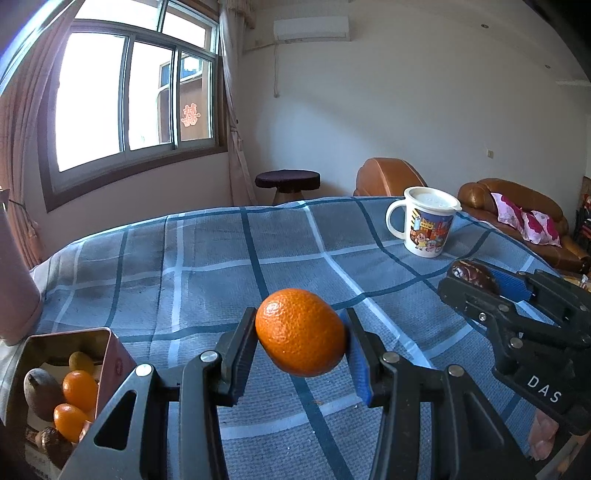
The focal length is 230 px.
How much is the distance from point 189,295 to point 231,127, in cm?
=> 232.7 centimeters
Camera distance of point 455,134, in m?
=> 1.780 meters
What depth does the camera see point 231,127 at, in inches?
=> 80.1 inches
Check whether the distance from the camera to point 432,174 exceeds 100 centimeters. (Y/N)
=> Y
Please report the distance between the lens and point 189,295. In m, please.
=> 0.241 meters
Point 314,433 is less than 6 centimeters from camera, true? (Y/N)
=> N
